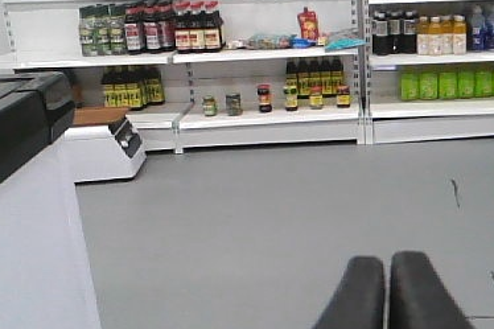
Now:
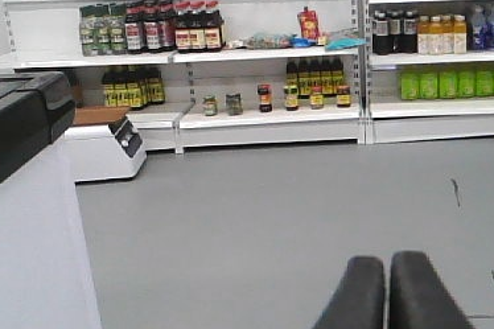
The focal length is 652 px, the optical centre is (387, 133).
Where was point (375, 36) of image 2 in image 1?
[375, 36]
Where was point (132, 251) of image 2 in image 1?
[132, 252]
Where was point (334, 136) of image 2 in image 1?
[334, 137]
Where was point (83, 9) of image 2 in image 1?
[83, 10]
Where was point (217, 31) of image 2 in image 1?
[216, 31]
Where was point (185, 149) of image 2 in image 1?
[185, 150]
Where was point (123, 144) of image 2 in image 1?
[123, 145]
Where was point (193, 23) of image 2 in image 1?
[193, 23]
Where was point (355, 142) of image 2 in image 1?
[355, 142]
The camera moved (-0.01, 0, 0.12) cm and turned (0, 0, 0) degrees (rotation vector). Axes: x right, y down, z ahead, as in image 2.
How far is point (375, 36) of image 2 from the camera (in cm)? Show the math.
Match in image 1: (375, 36)
Lens distortion: small
Corrected for the turn = (375, 36) rotated by (0, 0, 0) degrees = (375, 36)
Disparity in x = 375 - 375 = 0 px, too small to triangulate
Depth ≈ 326.2 cm
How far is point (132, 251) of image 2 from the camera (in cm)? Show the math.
Match in image 1: (132, 252)
Lens distortion: small
Corrected for the turn = (132, 252) rotated by (0, 0, 0) degrees = (132, 252)
Disparity in y = 252 - 251 = 1 px, too small to triangulate
Depth ≈ 219.4 cm
